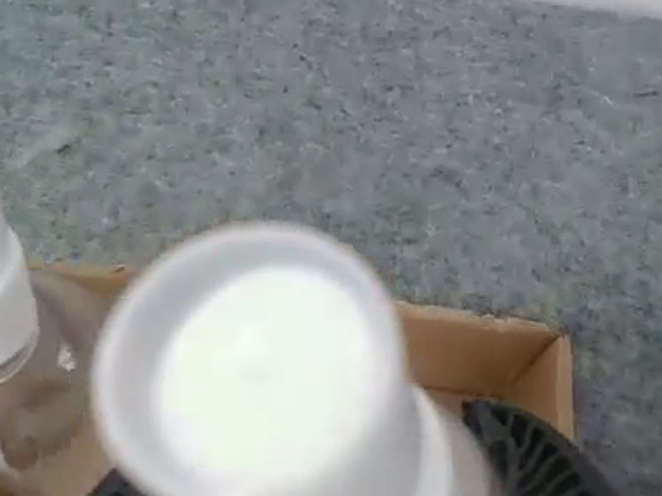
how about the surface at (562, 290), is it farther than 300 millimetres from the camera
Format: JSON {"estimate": true}
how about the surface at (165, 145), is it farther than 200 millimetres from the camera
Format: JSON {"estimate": true}
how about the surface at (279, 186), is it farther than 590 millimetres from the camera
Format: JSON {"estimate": false}
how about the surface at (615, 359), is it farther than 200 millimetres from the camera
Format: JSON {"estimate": true}
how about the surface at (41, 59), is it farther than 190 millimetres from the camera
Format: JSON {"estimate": true}
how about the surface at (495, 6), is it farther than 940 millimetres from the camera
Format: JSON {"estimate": false}
